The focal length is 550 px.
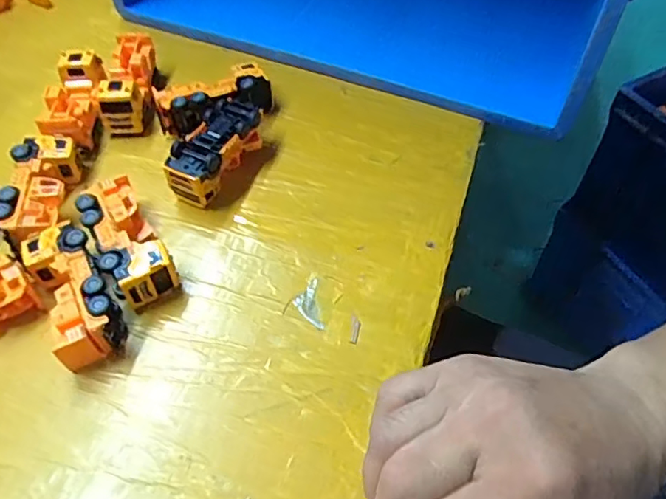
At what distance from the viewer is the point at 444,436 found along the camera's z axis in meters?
0.215

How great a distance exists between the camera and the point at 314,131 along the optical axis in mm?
522

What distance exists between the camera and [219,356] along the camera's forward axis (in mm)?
376

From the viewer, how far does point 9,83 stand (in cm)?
56.4

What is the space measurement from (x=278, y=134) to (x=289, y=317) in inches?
7.66

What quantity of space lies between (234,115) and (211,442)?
0.266 m

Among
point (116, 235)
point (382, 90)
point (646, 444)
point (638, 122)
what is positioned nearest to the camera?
point (646, 444)

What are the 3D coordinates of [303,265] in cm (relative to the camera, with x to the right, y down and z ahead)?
(-2.3, 1.2, 42.3)

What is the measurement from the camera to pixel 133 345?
0.382m

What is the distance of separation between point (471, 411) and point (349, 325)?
0.591ft

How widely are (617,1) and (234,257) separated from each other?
13.39 inches

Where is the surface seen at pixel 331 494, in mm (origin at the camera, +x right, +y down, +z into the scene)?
(-1, 145, 327)

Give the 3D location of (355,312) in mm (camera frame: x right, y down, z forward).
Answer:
(16, 45, 399)

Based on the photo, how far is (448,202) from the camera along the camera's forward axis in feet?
1.524

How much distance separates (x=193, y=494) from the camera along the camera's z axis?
32.5 centimetres

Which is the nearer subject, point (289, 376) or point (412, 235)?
point (289, 376)

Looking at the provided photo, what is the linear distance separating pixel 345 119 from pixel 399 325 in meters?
0.231

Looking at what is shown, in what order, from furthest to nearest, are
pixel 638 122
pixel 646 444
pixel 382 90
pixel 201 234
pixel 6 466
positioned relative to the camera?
pixel 638 122
pixel 382 90
pixel 201 234
pixel 6 466
pixel 646 444

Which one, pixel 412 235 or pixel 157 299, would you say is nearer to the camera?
pixel 157 299

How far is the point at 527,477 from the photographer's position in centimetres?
19.7

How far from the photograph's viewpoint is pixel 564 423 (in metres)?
0.216

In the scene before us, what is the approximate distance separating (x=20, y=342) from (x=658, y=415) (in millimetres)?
384

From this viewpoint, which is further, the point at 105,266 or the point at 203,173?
the point at 203,173
